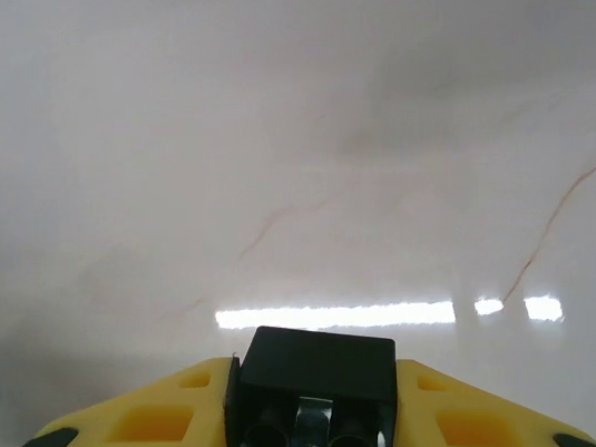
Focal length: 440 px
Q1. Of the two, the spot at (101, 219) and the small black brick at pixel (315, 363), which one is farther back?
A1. The spot at (101, 219).

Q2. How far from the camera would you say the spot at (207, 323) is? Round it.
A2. 0.22 m.

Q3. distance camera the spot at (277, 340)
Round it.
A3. 0.09 m.

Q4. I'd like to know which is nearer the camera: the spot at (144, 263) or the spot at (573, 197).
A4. The spot at (573, 197).

